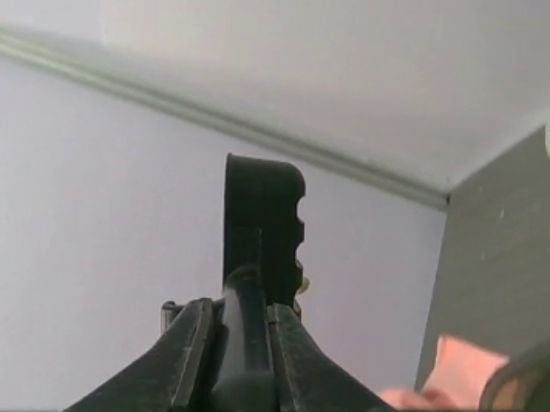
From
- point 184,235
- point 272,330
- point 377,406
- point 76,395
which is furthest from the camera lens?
point 184,235

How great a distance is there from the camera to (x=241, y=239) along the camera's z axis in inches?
7.64

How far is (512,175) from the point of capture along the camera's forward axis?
0.809 meters

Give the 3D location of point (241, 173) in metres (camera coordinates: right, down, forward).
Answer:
(-0.011, -0.010, 0.200)

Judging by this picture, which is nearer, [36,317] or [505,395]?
[505,395]

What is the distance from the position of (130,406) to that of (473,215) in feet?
2.804

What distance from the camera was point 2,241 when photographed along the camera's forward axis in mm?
849

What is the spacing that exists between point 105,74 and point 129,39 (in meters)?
0.095

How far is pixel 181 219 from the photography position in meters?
0.926

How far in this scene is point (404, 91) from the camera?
2.705 ft

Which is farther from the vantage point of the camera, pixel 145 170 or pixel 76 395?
pixel 145 170

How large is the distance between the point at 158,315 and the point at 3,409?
242mm

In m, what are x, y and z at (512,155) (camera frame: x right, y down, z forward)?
(0.316, -0.067, 0.829)

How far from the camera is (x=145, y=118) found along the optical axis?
0.963m

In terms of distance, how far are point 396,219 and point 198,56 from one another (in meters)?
0.416

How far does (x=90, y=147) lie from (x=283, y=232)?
2.581 feet

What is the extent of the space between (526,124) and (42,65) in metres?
0.708

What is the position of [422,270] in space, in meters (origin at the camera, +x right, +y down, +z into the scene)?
(0.241, 0.107, 1.002)

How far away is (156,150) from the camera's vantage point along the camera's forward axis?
3.122 feet

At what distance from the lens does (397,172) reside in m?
1.014

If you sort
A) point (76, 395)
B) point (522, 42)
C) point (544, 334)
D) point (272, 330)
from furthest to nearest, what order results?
1. point (76, 395)
2. point (522, 42)
3. point (544, 334)
4. point (272, 330)

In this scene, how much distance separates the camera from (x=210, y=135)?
3.224 feet

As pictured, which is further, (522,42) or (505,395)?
(522,42)
